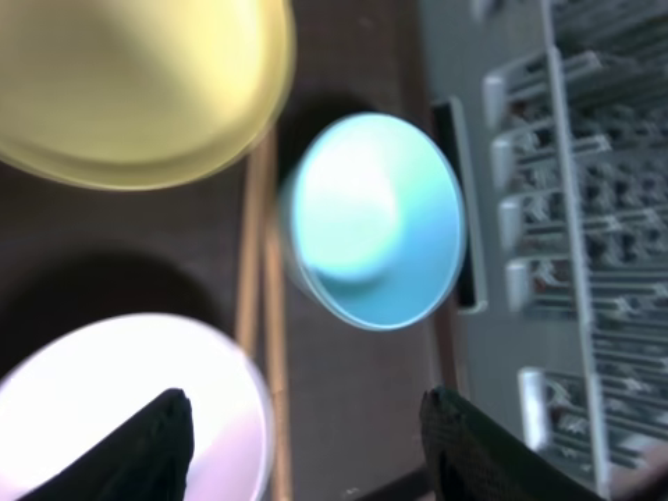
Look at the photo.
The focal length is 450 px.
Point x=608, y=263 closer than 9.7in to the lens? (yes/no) No.
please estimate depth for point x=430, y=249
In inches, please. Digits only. 11.4
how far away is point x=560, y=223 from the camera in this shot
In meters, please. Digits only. 0.270
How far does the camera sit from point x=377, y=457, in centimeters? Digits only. 30.4
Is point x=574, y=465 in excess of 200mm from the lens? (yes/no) Yes.
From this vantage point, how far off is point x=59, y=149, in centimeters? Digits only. 20.6
